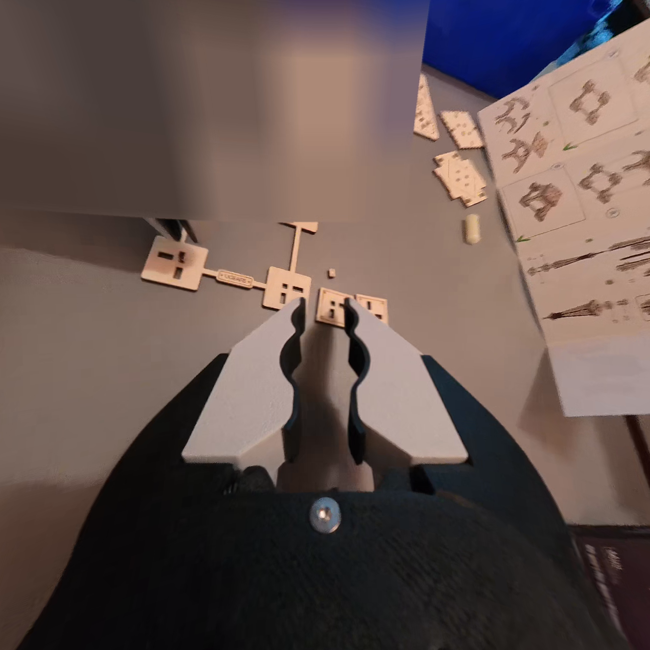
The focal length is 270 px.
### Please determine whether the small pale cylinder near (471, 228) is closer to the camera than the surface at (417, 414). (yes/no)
no

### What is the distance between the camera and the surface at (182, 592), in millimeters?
About 41 millimeters.

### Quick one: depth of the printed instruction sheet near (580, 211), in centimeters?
Its depth is about 23.8 centimeters.

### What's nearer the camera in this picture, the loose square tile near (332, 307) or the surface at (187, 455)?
The surface at (187, 455), by the look of it.

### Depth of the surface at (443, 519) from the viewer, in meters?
0.049 meters.

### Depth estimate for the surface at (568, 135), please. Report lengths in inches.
Around 10.1 inches.

